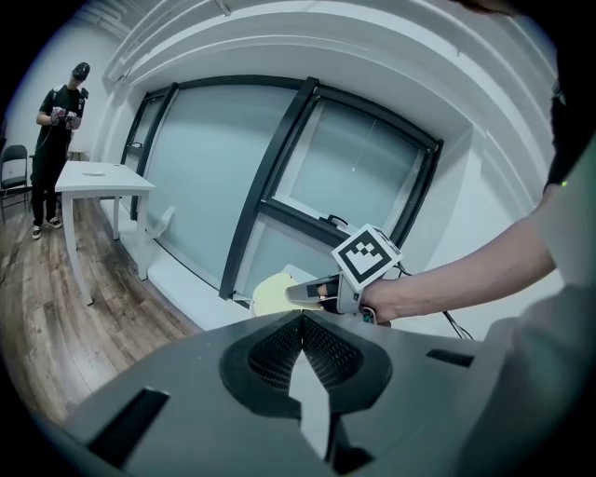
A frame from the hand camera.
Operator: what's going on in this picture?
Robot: a gripper's jaws hold something pale and pointed up close, while an arm reaches in with another device carrying a black and white marker, and someone in dark clothes stands by a white table in the background.
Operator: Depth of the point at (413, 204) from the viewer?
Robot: around 0.668 meters
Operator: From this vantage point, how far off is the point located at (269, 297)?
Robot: around 0.274 meters
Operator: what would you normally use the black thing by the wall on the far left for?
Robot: sitting on
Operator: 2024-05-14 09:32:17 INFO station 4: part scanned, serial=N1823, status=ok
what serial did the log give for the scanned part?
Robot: N1823
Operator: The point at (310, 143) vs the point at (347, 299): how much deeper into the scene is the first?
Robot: around 0.579 meters
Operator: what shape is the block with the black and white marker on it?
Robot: a cube
